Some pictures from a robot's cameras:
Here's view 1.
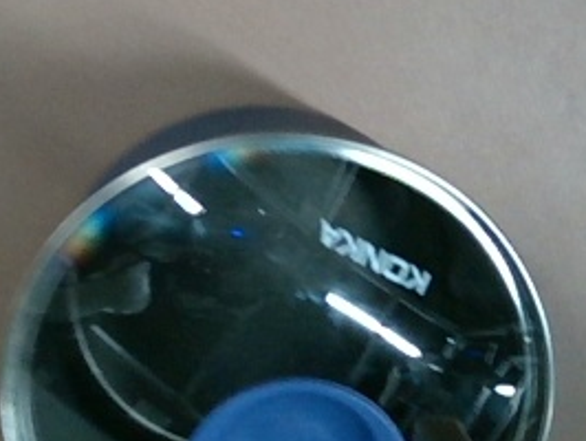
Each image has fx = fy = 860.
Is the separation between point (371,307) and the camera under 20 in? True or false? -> true
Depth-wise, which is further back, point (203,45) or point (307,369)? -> Point (203,45) is deeper.
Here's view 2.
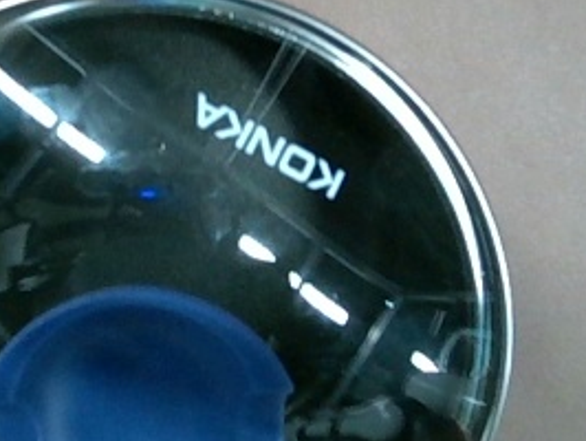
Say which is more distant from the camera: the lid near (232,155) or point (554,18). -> My answer is point (554,18).
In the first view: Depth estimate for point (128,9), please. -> The depth is 12.2 in.
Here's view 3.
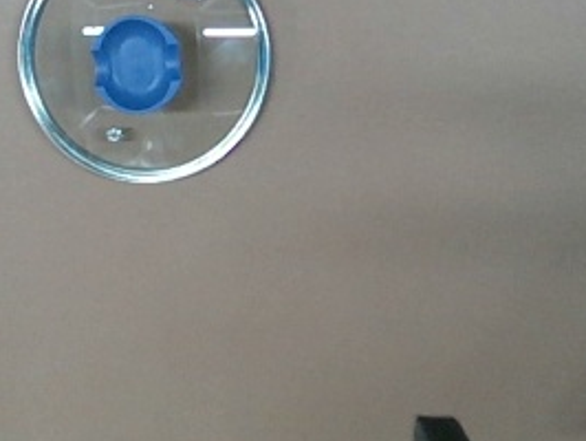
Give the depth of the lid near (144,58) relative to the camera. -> Looks like 20.6 in.
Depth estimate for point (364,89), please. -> I'd estimate 23.4 in.
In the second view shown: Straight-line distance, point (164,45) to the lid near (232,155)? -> Around 1.1 in, point to point.
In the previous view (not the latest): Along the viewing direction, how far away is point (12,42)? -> 7.0 in.
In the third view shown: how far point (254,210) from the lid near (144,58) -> My estimate is 5.7 in.
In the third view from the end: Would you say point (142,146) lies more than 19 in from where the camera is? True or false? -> false
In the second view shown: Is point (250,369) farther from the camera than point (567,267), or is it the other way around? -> Point (567,267), I'd say.
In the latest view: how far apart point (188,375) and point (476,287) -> Looks like 8.7 in.
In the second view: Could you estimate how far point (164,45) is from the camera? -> About 7.3 in from the camera.
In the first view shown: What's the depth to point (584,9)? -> 13.0 in, roughly.
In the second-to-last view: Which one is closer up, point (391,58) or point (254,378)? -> Should be point (254,378).
